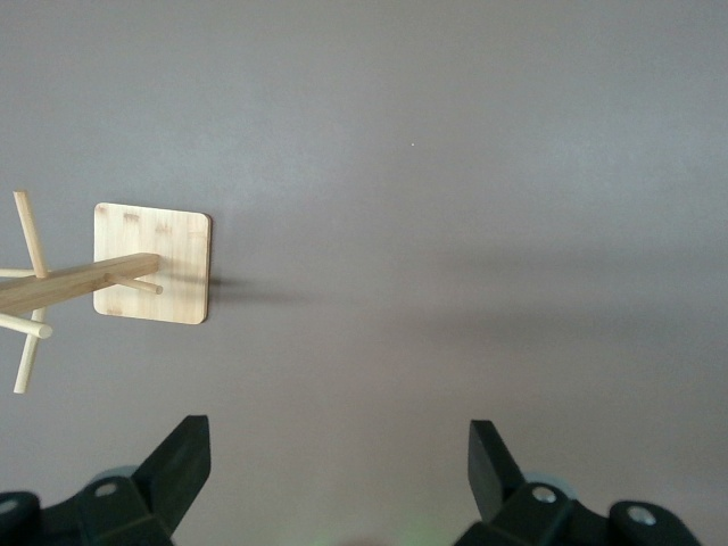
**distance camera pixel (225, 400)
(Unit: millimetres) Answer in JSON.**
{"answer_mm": 665}

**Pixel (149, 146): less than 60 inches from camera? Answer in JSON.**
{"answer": true}

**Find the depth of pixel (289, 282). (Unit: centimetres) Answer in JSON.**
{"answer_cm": 63.5}

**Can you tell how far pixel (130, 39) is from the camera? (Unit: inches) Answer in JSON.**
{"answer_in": 23.0}

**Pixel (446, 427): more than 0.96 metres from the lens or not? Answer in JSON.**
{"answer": false}

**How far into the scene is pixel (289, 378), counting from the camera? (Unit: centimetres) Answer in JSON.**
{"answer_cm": 65.8}

